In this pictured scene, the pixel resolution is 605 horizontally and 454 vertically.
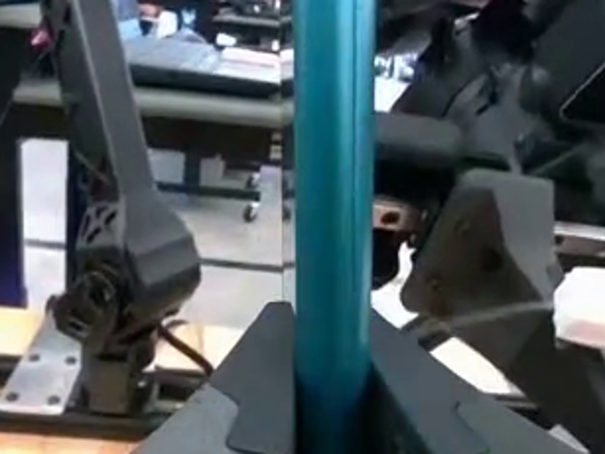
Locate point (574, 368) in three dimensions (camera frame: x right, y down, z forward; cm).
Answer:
(7.2, 3.7, 17.3)

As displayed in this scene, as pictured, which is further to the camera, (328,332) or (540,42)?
(540,42)

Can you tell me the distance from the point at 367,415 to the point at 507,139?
16.1 centimetres

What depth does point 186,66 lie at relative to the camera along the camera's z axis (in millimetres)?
769

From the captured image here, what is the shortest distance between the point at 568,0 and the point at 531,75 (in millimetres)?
30

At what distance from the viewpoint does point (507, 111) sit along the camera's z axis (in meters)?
0.232

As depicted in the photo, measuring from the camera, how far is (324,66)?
73 mm

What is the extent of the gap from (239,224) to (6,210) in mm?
2028

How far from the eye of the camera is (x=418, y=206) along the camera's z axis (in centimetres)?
21.3

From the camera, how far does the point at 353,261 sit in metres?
0.079

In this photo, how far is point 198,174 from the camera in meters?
3.057

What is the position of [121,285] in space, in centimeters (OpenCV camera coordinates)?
(-12.1, 3.9, 41.8)

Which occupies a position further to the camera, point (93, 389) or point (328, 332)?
point (93, 389)

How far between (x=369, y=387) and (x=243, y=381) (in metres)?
0.018

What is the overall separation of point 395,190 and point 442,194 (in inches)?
0.64

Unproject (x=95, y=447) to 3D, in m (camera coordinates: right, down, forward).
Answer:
(-0.151, 0.160, 0.455)

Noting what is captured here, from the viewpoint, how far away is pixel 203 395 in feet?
0.235

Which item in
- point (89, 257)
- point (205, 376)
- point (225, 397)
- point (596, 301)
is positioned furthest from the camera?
point (205, 376)

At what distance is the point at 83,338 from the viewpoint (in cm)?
44.4

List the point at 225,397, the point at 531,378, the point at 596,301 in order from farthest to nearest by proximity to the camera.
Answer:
the point at 531,378
the point at 596,301
the point at 225,397

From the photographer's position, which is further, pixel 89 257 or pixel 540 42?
pixel 89 257

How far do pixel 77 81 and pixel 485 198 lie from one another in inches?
12.23

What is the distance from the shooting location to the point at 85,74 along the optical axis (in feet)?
1.333
